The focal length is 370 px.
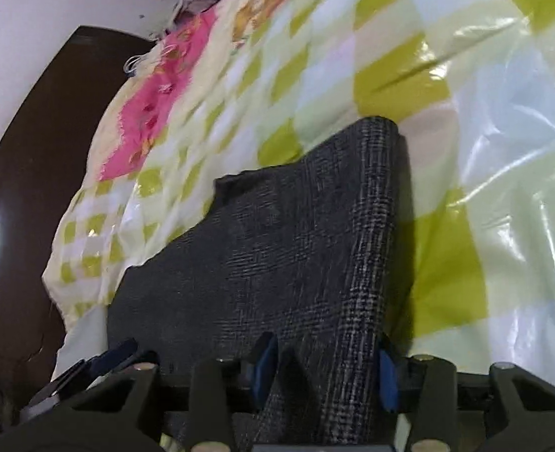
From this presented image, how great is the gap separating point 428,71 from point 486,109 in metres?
0.051

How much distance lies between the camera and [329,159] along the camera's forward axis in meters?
0.179

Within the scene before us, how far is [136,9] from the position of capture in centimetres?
163.9

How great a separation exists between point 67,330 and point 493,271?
1115 millimetres

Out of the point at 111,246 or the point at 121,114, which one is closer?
the point at 111,246

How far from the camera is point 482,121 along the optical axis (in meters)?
0.136

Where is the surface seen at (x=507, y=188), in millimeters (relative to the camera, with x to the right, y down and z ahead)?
(83, -15, 117)

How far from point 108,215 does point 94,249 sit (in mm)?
89

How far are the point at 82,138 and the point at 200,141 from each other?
89.3 centimetres

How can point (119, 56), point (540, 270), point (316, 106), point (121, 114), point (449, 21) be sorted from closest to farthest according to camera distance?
1. point (540, 270)
2. point (449, 21)
3. point (316, 106)
4. point (121, 114)
5. point (119, 56)

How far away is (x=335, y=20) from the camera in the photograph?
11.61 inches

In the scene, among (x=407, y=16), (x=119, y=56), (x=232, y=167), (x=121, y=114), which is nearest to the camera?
(x=407, y=16)

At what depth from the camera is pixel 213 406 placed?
70mm

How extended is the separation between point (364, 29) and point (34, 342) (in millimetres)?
1154

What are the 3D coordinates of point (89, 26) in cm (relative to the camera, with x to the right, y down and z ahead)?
(-89.4, -92.9, 139.3)

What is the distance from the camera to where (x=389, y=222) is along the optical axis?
139 millimetres

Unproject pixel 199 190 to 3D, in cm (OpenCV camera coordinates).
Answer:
(-9.2, -4.2, 43.1)

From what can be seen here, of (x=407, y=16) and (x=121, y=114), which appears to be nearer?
(x=407, y=16)

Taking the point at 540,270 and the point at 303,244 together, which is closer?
the point at 540,270

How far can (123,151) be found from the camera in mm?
980

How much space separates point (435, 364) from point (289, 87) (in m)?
0.281

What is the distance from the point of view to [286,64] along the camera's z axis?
353 mm

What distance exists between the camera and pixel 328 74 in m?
0.258
